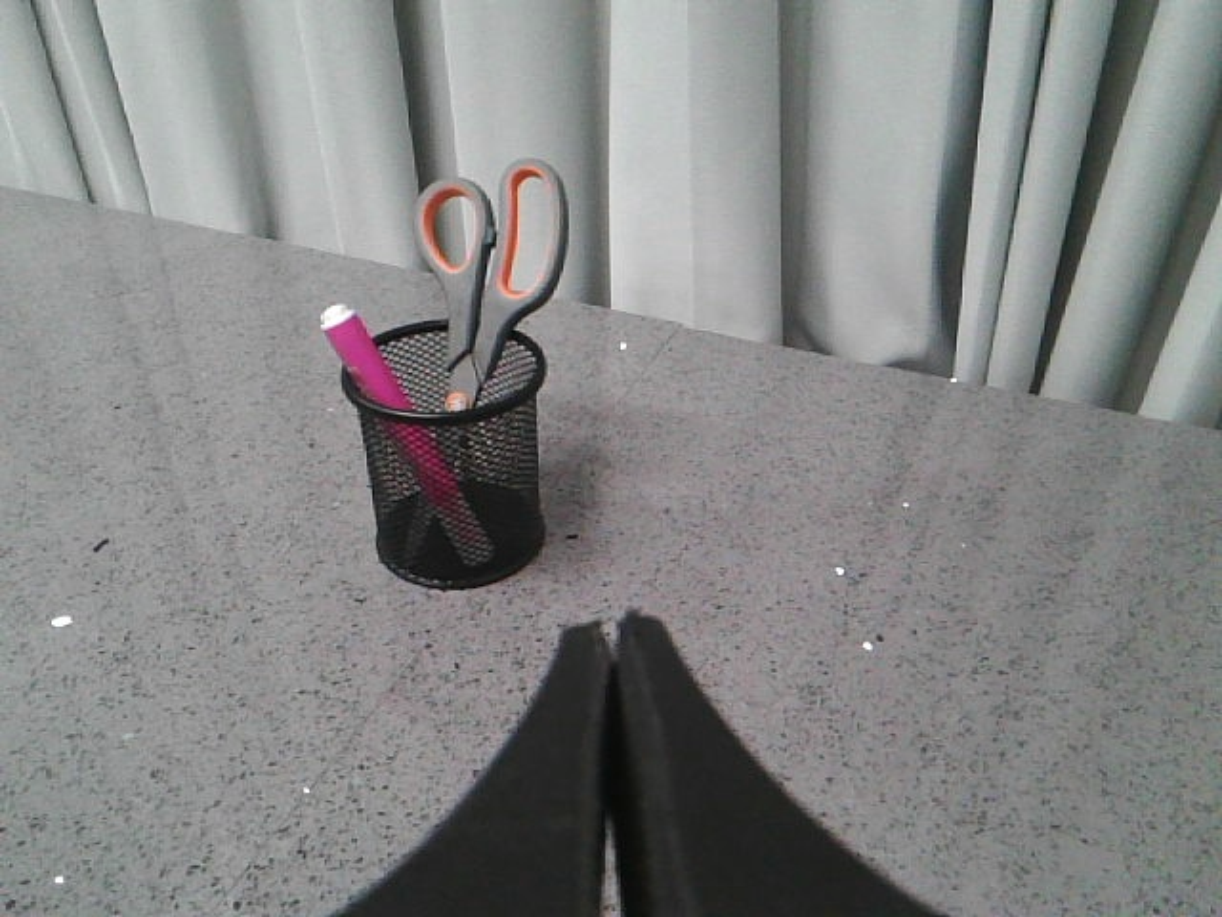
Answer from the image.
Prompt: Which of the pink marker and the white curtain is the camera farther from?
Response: The white curtain is the farther one.

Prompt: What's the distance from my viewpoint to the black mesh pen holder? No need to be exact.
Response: Around 42 cm.

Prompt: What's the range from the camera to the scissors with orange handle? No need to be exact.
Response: Depth: 43 cm.

